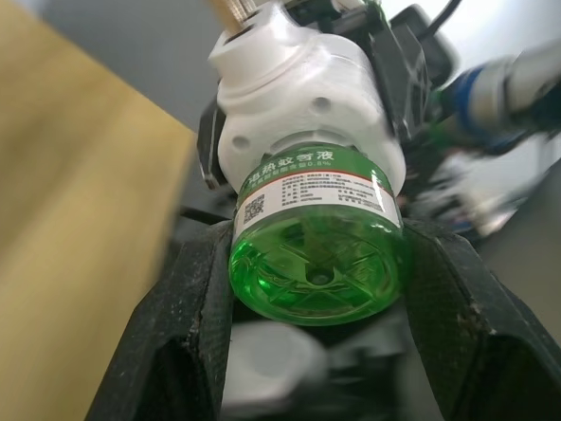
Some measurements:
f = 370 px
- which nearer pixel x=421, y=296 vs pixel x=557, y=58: pixel x=421, y=296
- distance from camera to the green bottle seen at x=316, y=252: 8.3 centimeters
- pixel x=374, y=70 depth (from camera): 12.2 centimeters
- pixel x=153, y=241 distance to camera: 35.6 centimeters
